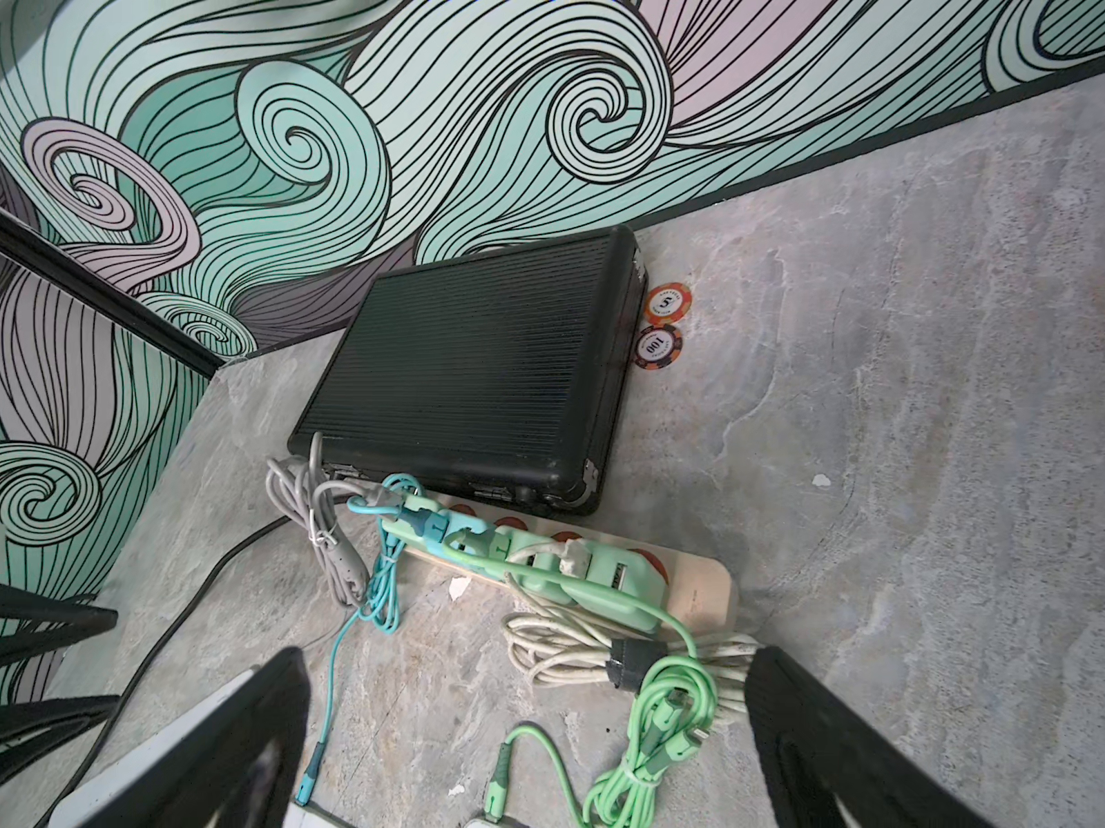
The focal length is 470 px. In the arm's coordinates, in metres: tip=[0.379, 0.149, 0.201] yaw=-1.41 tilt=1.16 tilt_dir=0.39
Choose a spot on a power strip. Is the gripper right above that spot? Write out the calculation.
Power strip: at (697, 584)
Spot straight below the gripper: (675, 733)
Offset right in the image ≈ 0.017 m
Offset up in the image ≈ 0.063 m
Image right, in the arm's axes = (cos(yaw), sin(yaw)) = (cos(-1.41), sin(-1.41)) = (0.160, -0.987)
Image up, in the arm's axes = (-sin(yaw), cos(yaw)) = (0.987, 0.160)
Move = offset right * image right + offset up * image up = 0.017 * (0.160, -0.987) + 0.063 * (0.987, 0.160) = (0.065, -0.007) m
Goal = tip + move = (0.379, 0.149) + (0.065, -0.007) = (0.444, 0.142) m
Length of the move = sqrt(0.065^2 + (-0.007)^2) = 0.065 m
Lined up (within 0.02 m)? 0.065 >= 0.02, so no
